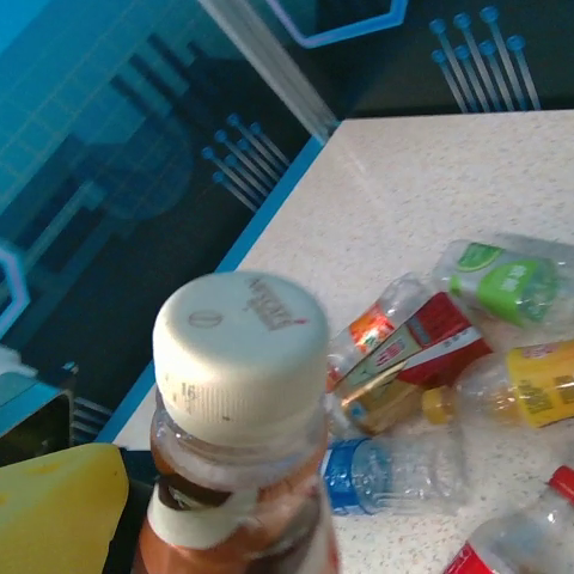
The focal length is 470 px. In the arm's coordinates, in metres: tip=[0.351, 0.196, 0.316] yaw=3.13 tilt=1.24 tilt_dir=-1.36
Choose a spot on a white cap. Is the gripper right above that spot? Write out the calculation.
White cap: pixel (242, 347)
Going straight down, the gripper lands: right of the image
Offset right in the image ≈ -0.004 m
Offset up in the image ≈ 0.011 m
Image right, in the arm's axes = (cos(yaw), sin(yaw)) = (cos(3.13), sin(3.13)) = (-1.000, 0.012)
Image up, in the arm's axes = (-sin(yaw), cos(yaw)) = (-0.012, -1.000)
Move = offset right × image right + offset up × image up = -0.004 × (-1.000, 0.012) + 0.011 × (-0.012, -1.000) = (0.004, -0.011) m
Target = tip + move = (0.351, 0.196) + (0.004, -0.011) = (0.355, 0.185) m
Distance to move = √(0.004² + (-0.011)²) = 0.012 m
Lined up (within 0.02 m)? 0.012 < 0.02, so yes
